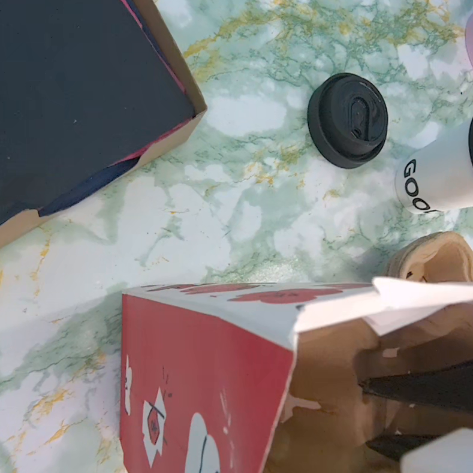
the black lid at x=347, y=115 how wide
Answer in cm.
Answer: 8.7
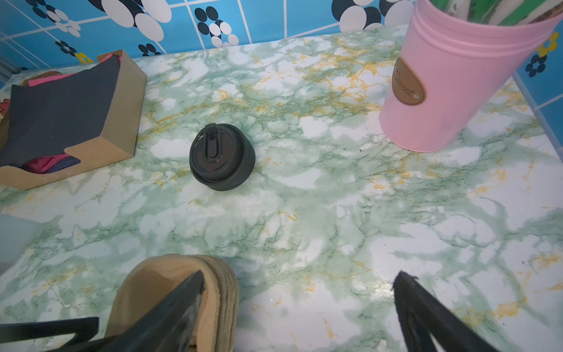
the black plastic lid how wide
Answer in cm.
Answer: 8.9
